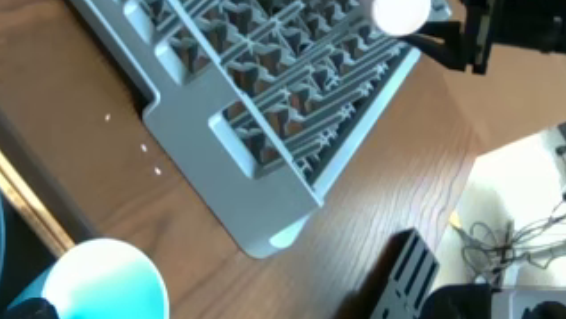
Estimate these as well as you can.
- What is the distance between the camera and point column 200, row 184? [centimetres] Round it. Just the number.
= 50
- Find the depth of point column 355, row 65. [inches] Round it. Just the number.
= 29
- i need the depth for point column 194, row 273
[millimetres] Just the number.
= 479
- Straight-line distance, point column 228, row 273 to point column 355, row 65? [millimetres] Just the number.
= 339
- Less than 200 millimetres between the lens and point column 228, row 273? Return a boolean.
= false
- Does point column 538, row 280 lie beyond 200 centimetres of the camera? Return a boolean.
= true
